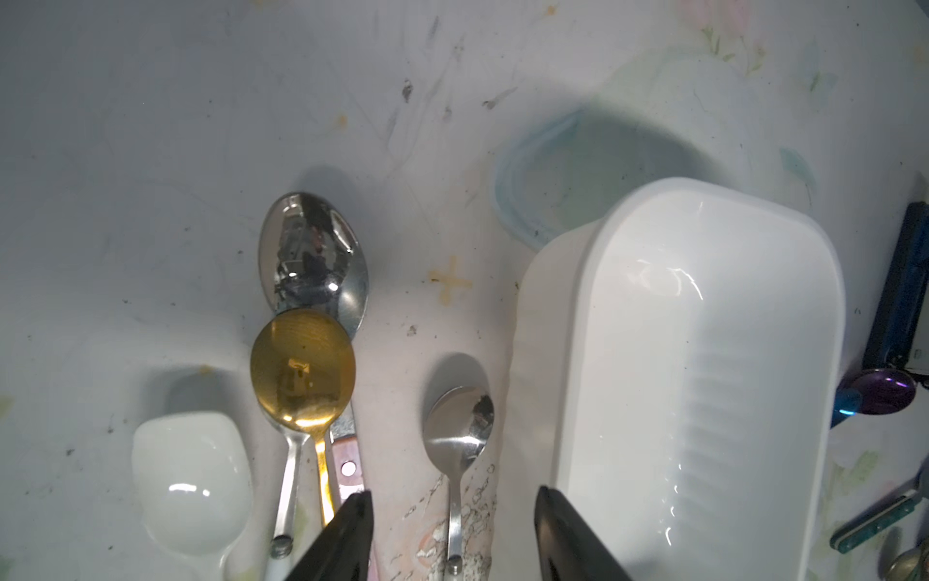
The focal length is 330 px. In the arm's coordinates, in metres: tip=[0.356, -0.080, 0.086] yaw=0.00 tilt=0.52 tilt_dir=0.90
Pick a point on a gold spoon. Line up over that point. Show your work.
Gold spoon: pixel (301, 352)
Going straight down, the gripper lands at: (408, 402)
Error right in the picture ~ -0.046 m
Error up in the picture ~ 0.031 m
Picture right, in the arm's axes = (cos(yaw), sin(yaw)) = (cos(0.00), sin(0.00)) = (1.000, 0.000)
Picture up, in the arm's axes = (-sin(yaw), cos(yaw)) = (0.000, 1.000)
Move = error right * picture right + error up * picture up = -0.046 * (1.000, 0.000) + 0.031 * (0.000, 1.000) = (-0.046, 0.031) m
Target = tip + move = (0.356, -0.080) + (-0.046, 0.031) = (0.310, -0.049) m
Distance to move = sqrt((-0.046)**2 + 0.031**2) = 0.055 m
Lined up to begin with (within 0.02 m)? 0.055 >= 0.02, so no
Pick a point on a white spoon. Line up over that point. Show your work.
White spoon: pixel (191, 475)
Going straight down, the gripper lands at: (408, 402)
Error right in the picture ~ -0.086 m
Error up in the picture ~ -0.012 m
Picture right, in the arm's axes = (cos(yaw), sin(yaw)) = (cos(0.00), sin(0.00)) = (1.000, 0.000)
Picture up, in the arm's axes = (-sin(yaw), cos(yaw)) = (0.000, 1.000)
Move = error right * picture right + error up * picture up = -0.086 * (1.000, 0.000) + (-0.012) * (0.000, 1.000) = (-0.086, -0.012) m
Target = tip + move = (0.356, -0.080) + (-0.086, -0.012) = (0.270, -0.092) m
Distance to move = sqrt((-0.086)**2 + (-0.012)**2) = 0.087 m
Lined up to begin with (within 0.02 m)? 0.087 >= 0.02, so no
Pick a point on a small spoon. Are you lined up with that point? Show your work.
Small spoon: pixel (459, 420)
Going straight down, the gripper lands at: (408, 402)
Error right in the picture ~ 0.019 m
Error up in the picture ~ -0.003 m
Picture right, in the arm's axes = (cos(yaw), sin(yaw)) = (cos(0.00), sin(0.00)) = (1.000, 0.000)
Picture up, in the arm's axes = (-sin(yaw), cos(yaw)) = (0.000, 1.000)
Move = error right * picture right + error up * picture up = 0.019 * (1.000, 0.000) + (-0.003) * (0.000, 1.000) = (0.019, -0.003) m
Target = tip + move = (0.356, -0.080) + (0.019, -0.003) = (0.375, -0.083) m
Distance to move = sqrt(0.019**2 + (-0.003)**2) = 0.019 m
Lined up (within 0.02 m)? 0.019 < 0.02, so yes
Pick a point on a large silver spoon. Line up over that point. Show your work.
Large silver spoon: pixel (311, 259)
Going straight down, the gripper lands at: (408, 402)
Error right in the picture ~ -0.040 m
Error up in the picture ~ 0.065 m
Picture right, in the arm's axes = (cos(yaw), sin(yaw)) = (cos(0.00), sin(0.00)) = (1.000, 0.000)
Picture up, in the arm's axes = (-sin(yaw), cos(yaw)) = (0.000, 1.000)
Move = error right * picture right + error up * picture up = -0.040 * (1.000, 0.000) + 0.065 * (0.000, 1.000) = (-0.040, 0.065) m
Target = tip + move = (0.356, -0.080) + (-0.040, 0.065) = (0.316, -0.015) m
Distance to move = sqrt((-0.040)**2 + 0.065**2) = 0.076 m
Lined up to begin with (within 0.02 m)? 0.076 >= 0.02, so no
